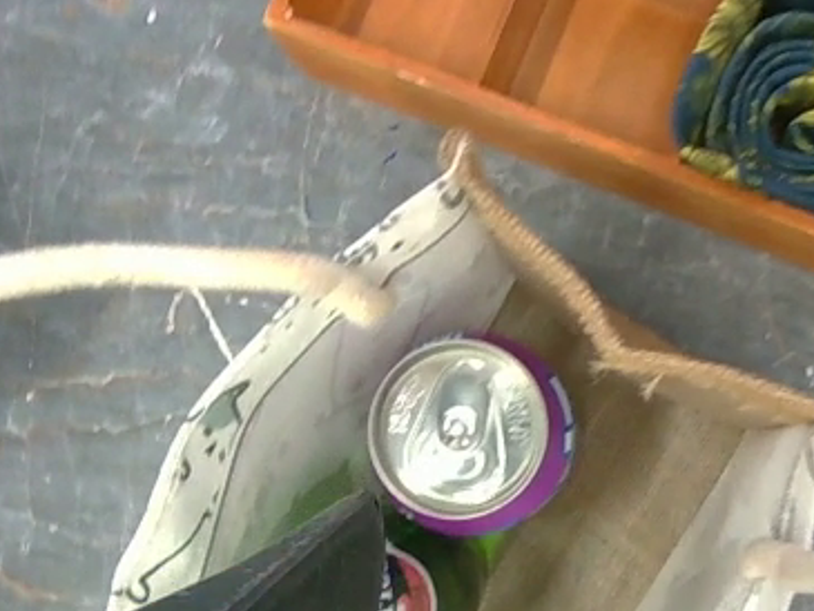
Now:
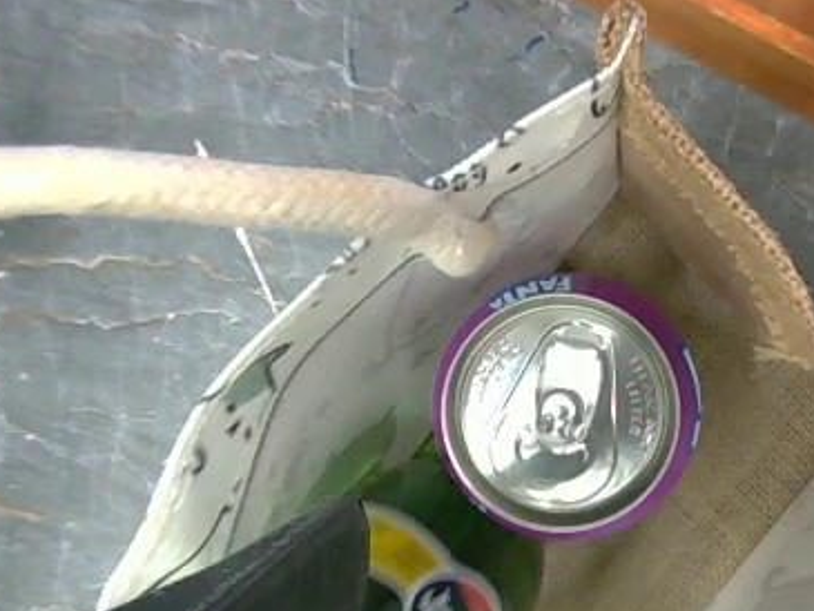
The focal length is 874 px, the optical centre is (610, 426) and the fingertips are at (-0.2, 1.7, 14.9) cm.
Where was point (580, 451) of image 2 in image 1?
[475, 456]
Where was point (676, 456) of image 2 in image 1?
[548, 454]
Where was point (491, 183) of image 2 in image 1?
[383, 258]
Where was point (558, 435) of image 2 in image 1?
[457, 445]
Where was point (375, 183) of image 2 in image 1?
[296, 257]
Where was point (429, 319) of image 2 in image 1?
[367, 383]
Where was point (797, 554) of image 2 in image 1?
[691, 560]
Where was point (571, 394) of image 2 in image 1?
[463, 412]
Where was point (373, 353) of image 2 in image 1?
[321, 407]
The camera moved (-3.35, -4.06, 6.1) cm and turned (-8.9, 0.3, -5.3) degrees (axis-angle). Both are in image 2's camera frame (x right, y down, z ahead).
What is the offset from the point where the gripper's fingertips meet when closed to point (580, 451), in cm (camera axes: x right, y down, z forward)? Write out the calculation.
Match in image 1: (475, 456)
Lens distortion: small
With the camera's turn undone = (475, 456) rotated by (8.9, -0.3, 5.3) degrees = (473, 307)
Shift in y = 307 - 451 = -144 px
Pixels from centre = 307 - 426 = -119 px
Depth = (focal length * move down - pixels from centre * move ahead) / shift = (874 * (-4.06) - (-119) * 6.1) / (-144) = (-3548.44 - (-725.9)) / (-144) = -2822.54 / (-144) = 19.6 cm
Right of the camera = (x - centre x) * depth / focal length = (580 - 610) * 19.6 / 874 = -0.7 cm
Down from the camera = (y - centre y) * depth / focal length = (451 - 426) * 19.6 / 874 = 0.6 cm
Offset = (right, down, depth) - fingertips = (-0.7, 0.6, 19.6) - (-0.2, 1.7, 14.9) = (-0.5, -1.1, 4.7) cm
If I closed now, would that point be between the fingertips? no
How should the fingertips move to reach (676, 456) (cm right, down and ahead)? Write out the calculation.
Match in image 1: (548, 454)
Lens distortion: small
With the camera's turn undone = (548, 454) rotated by (8.9, -0.3, 5.3) degrees = (547, 312)
Shift in y = 312 - 456 = -144 px
Pixels from centre = 312 - 426 = -114 px
Depth = (focal length * move down - pixels from centre * move ahead) / shift = (874 * (-4.06) - (-114) * 6.1) / (-144) = (-3548.44 - (-695.4)) / (-144) = -2853.04 / (-144) = 19.8 cm
Right of the camera = (x - centre x) * depth / focal length = (676 - 610) * 19.8 / 874 = 1.5 cm
Down from the camera = (y - centre y) * depth / focal length = (456 - 426) * 19.8 / 874 = 0.7 cm
Offset = (right, down, depth) - fingertips = (1.5, 0.7, 19.8) - (-0.2, 1.7, 14.9) = (1.7, -1.0, 4.9) cm
If I closed now, would that point be between the fingertips? no
